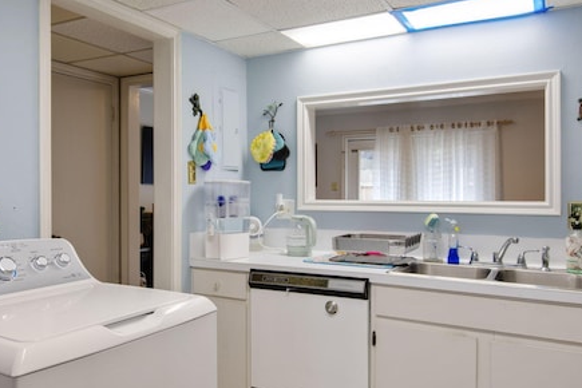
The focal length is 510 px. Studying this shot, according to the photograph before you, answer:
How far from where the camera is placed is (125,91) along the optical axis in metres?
3.91

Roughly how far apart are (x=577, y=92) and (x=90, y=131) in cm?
313

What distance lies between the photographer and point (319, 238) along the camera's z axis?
3.20 m

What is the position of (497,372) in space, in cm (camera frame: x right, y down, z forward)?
(84, 73, 218)

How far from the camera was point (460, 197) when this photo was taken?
12.5 feet

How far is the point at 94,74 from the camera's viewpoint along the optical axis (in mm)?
3746

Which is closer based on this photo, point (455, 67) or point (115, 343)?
point (115, 343)

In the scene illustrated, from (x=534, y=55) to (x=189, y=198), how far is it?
195cm

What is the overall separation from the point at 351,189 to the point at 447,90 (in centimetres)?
90

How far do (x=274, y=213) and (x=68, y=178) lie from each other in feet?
5.17

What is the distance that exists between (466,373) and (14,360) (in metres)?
1.83

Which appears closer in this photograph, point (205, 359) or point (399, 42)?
point (205, 359)

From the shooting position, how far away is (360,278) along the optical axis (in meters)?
2.45

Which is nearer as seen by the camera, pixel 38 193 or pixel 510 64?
pixel 38 193

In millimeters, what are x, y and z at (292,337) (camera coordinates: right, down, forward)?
(1, 729, 2584)

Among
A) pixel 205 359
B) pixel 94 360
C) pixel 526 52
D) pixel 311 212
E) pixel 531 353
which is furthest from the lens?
pixel 311 212

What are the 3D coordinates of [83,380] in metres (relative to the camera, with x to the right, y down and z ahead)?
(-0.51, 0.45, 1.19)

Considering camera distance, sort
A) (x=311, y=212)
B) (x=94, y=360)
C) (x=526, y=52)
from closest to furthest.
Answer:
1. (x=94, y=360)
2. (x=526, y=52)
3. (x=311, y=212)

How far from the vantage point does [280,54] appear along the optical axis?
10.8ft

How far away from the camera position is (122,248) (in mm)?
3919

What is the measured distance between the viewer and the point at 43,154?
1.95 m

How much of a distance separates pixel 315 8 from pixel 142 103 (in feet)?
10.0

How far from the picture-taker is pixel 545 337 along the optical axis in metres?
2.11
